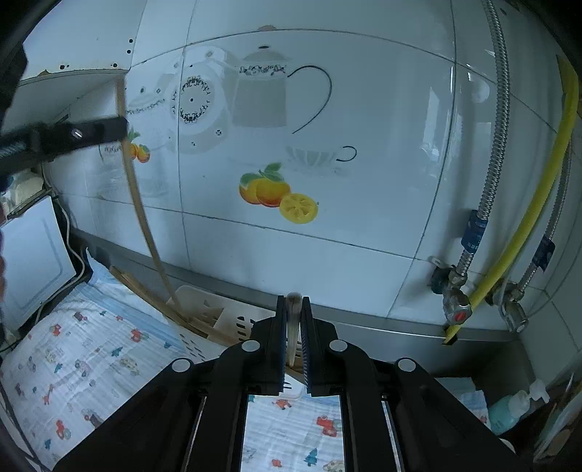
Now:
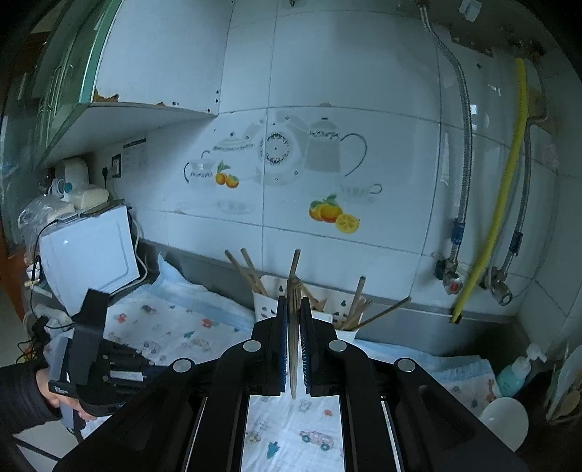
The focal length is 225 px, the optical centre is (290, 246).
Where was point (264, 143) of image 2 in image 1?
[178, 95]
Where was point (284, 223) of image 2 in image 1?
[208, 207]
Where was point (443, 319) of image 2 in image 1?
[434, 341]
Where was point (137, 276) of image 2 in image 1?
[74, 274]
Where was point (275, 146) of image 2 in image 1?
[192, 96]
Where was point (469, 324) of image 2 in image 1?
[465, 346]
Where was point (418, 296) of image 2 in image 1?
[403, 313]
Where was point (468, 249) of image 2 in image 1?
[481, 255]
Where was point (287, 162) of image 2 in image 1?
[206, 117]
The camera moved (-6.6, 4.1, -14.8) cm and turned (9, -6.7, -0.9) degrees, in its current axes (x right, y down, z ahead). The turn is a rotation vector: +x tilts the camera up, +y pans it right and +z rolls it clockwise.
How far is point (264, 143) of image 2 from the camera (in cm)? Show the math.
Same point in image 1: (178, 95)
Lens distortion: too large to triangulate
Depth by eye ≈ 41.3 cm
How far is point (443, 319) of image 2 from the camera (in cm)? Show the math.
Same point in image 1: (434, 341)
Lens distortion: too large to triangulate
Depth by eye ≈ 37.0 cm
